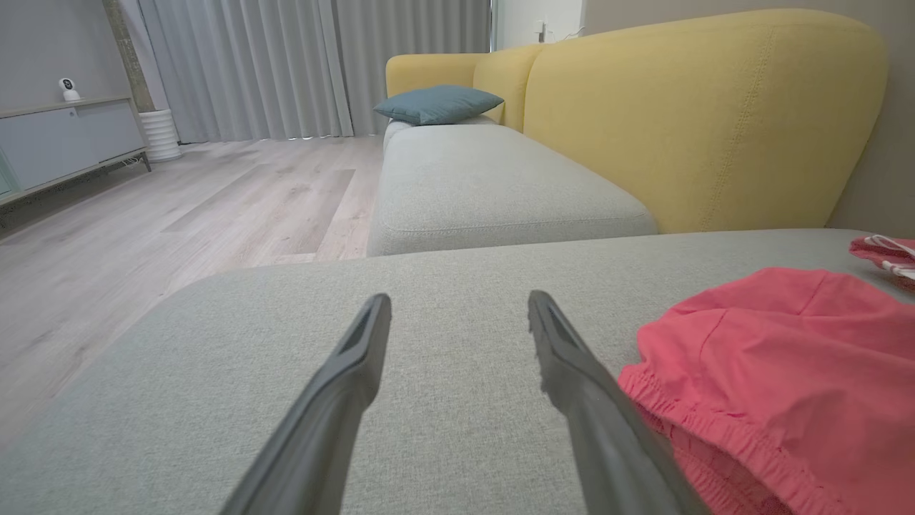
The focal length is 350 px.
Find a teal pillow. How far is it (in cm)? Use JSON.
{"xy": [443, 104], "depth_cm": 158.7}
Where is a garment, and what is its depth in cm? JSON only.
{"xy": [770, 383], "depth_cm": 18.1}
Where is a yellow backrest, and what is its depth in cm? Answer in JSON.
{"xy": [716, 108], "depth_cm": 57.3}
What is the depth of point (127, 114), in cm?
219.5
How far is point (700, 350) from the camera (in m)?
0.21
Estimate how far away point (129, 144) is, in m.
2.22
